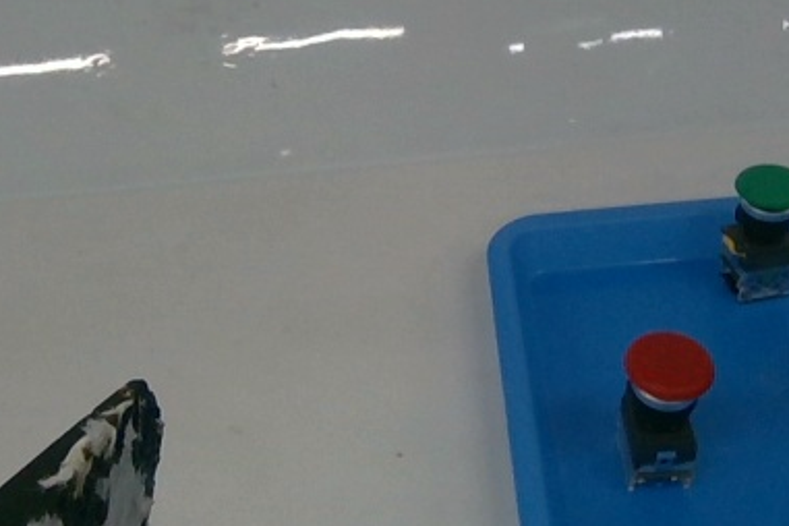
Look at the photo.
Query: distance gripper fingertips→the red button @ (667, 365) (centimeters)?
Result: 28.0 cm away.
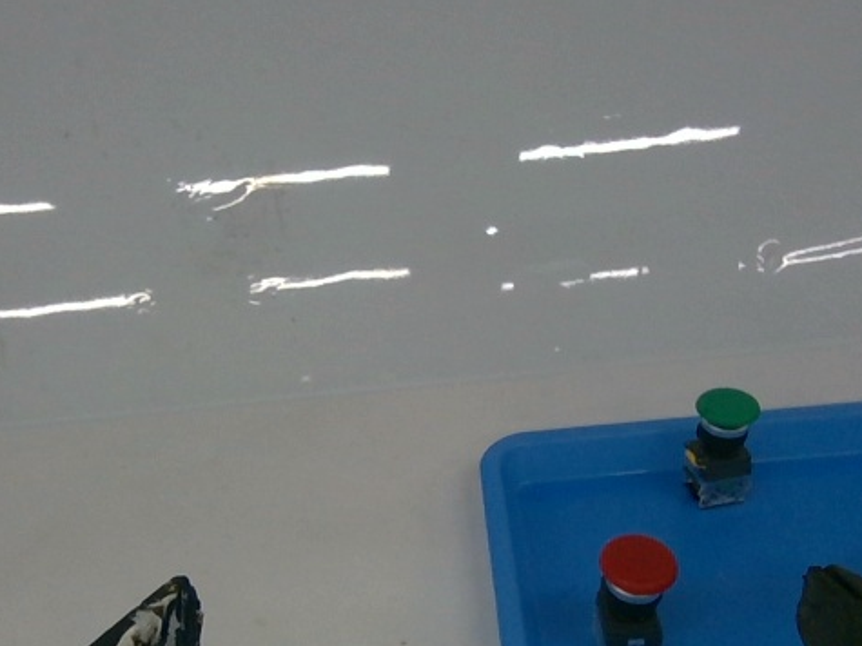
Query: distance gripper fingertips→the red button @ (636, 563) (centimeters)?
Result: 28.0 cm away.
